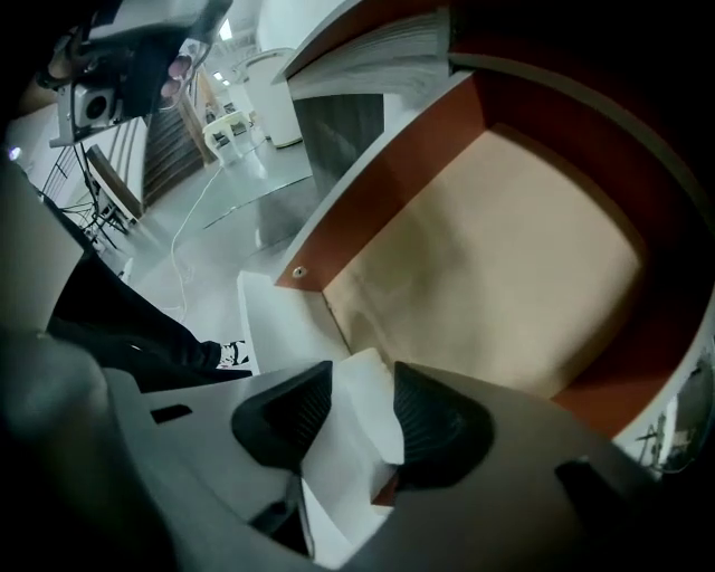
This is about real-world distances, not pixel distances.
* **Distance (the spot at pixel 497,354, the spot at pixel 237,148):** 245 cm
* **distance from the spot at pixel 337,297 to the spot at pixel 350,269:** 3 cm
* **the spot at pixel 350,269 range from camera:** 16 cm
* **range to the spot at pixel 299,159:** 84 cm
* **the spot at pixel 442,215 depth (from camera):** 11 cm
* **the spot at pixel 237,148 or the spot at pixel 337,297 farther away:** the spot at pixel 237,148
